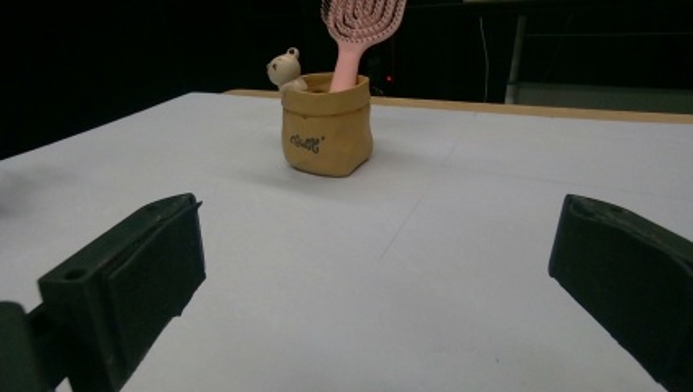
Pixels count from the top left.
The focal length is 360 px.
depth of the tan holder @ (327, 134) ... 12 in
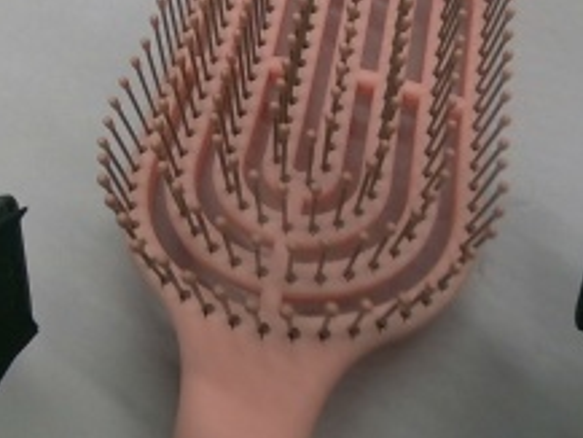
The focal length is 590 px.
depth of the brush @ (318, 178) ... 4 in
